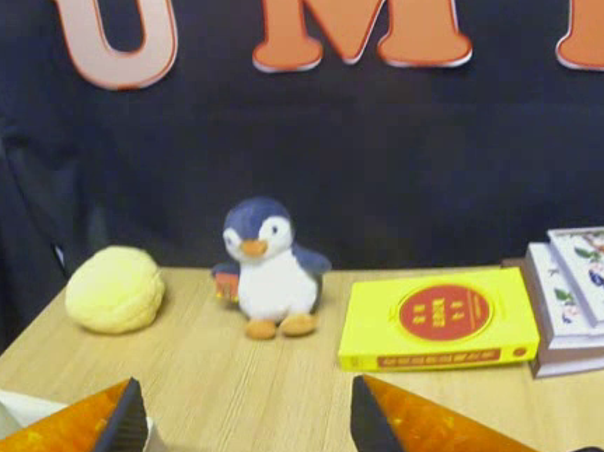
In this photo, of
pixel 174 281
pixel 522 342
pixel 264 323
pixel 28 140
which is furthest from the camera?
pixel 28 140

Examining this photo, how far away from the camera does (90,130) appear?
93.2cm

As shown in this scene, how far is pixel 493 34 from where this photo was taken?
2.156 ft

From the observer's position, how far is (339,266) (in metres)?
0.91

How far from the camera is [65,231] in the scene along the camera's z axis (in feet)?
3.56

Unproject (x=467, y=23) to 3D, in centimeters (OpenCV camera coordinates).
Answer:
(28.4, -37.6, 65.8)

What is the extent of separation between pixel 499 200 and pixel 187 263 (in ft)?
2.24

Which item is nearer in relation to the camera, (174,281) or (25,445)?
(25,445)

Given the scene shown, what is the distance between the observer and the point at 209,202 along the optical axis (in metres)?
0.93

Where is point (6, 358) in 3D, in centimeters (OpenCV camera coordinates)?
(-47.8, 26.4, 61.8)

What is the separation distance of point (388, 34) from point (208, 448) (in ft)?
2.45

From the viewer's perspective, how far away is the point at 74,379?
586 mm

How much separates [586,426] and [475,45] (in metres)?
0.67

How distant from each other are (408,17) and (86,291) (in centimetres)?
72.3

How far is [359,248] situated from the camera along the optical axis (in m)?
0.89

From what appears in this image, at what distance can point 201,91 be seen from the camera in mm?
821
